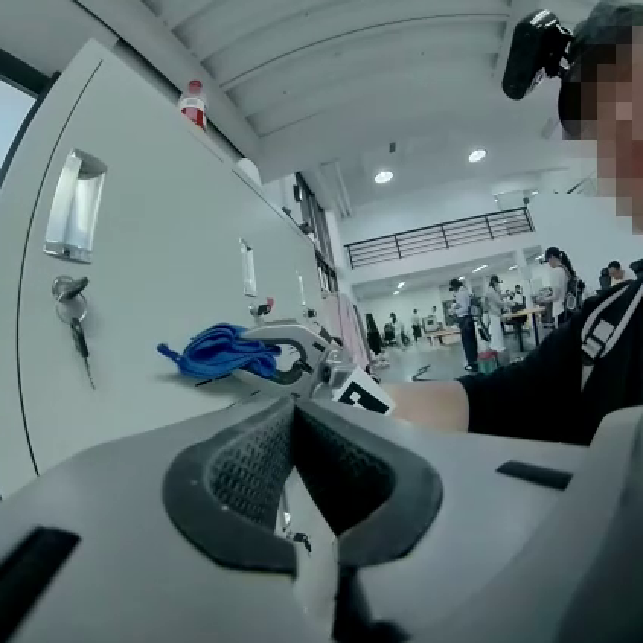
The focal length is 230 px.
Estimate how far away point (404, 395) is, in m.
0.315
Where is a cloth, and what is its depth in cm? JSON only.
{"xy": [211, 352], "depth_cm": 24.3}
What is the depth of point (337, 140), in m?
1.365
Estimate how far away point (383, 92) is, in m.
1.152
